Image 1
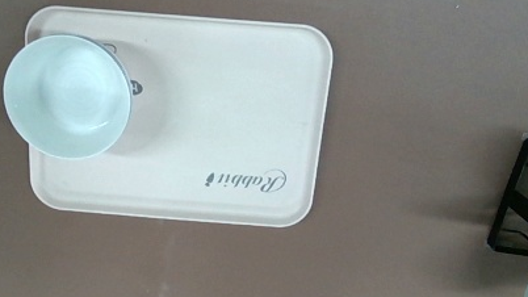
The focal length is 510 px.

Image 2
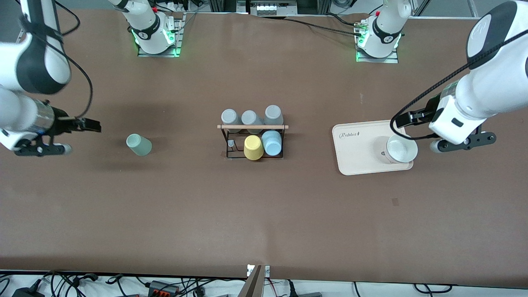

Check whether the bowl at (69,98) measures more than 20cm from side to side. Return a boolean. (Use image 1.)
false
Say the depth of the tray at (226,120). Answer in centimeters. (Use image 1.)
53.4cm
